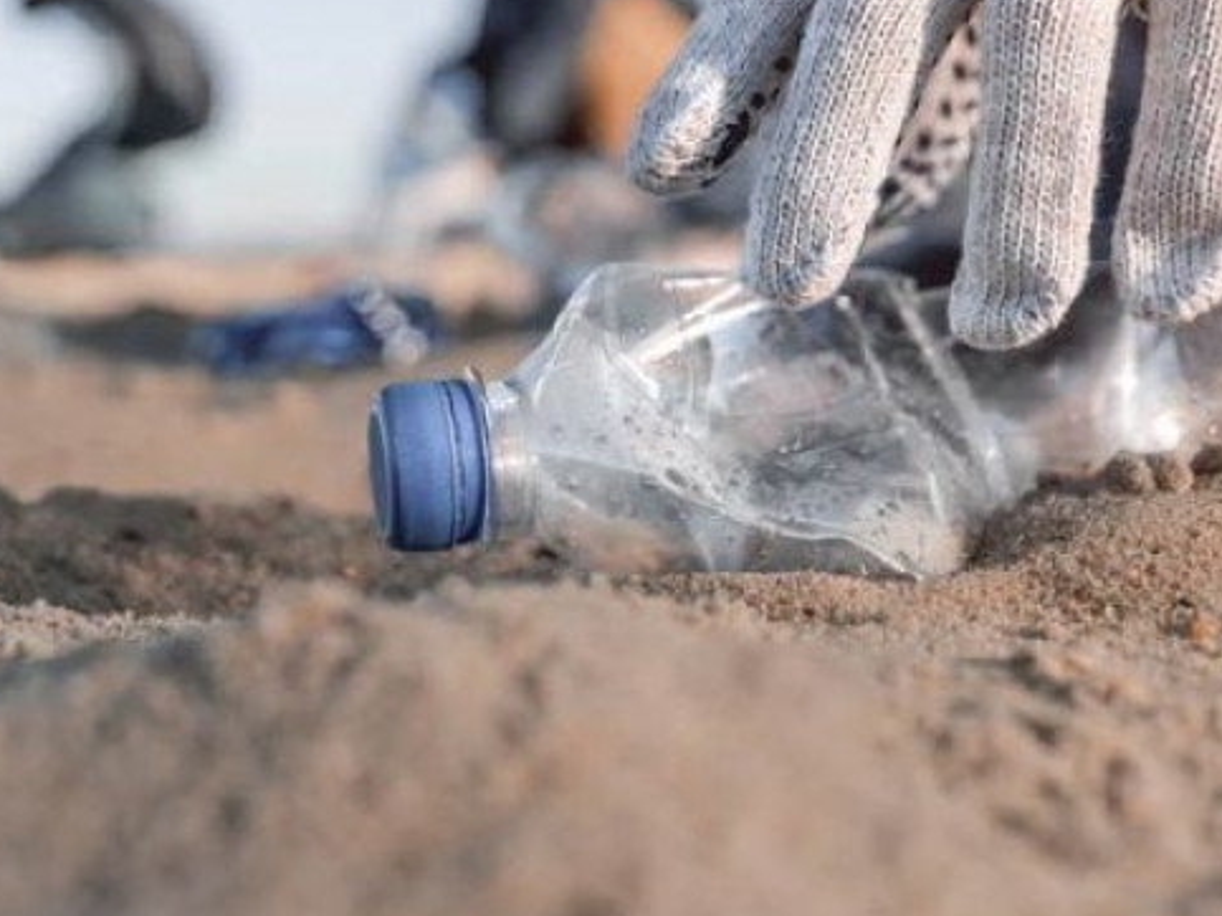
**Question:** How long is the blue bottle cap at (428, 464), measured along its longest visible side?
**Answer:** 3.1 cm.

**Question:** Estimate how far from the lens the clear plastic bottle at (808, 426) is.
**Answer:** 59.9 cm.

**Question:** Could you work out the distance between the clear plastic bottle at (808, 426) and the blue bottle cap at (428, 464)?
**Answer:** 10.7 cm.

